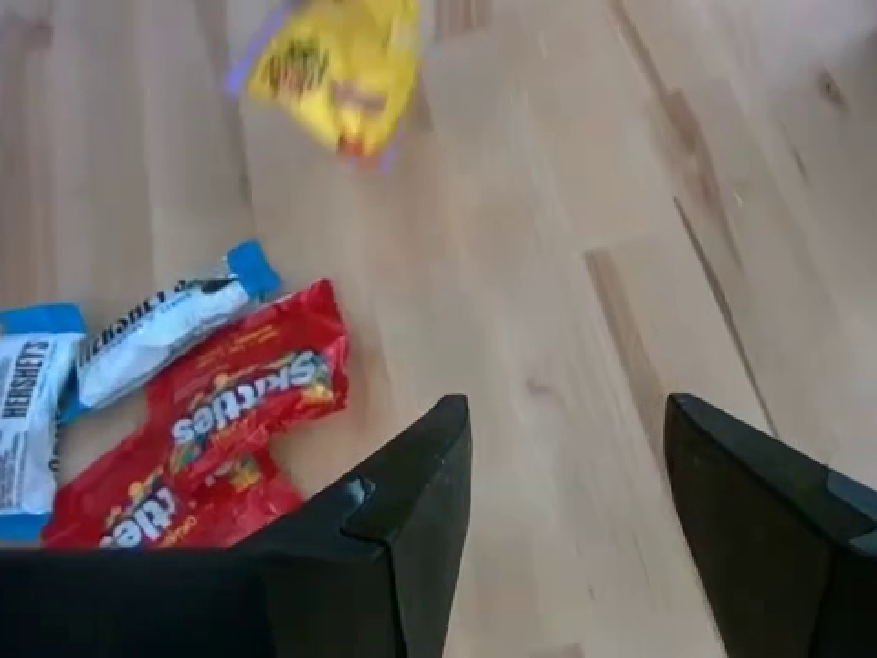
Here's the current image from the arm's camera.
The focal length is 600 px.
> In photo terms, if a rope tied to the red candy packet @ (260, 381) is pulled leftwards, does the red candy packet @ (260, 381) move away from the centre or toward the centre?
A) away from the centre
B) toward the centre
A
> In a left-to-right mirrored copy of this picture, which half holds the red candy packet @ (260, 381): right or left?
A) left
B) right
B
